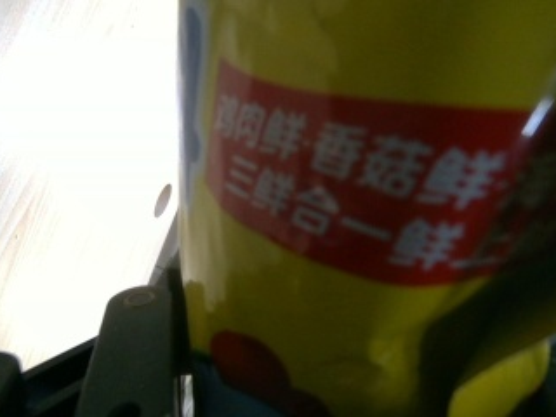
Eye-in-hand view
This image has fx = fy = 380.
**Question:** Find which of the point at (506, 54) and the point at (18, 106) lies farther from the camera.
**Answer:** the point at (18, 106)

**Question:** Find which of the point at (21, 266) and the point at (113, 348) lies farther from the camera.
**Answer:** the point at (21, 266)

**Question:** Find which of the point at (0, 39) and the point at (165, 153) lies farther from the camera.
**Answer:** the point at (165, 153)

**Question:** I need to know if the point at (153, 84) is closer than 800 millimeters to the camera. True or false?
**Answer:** true

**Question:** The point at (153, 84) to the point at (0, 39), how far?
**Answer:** 187 millimeters

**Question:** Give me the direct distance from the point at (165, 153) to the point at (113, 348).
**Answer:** 429 millimeters

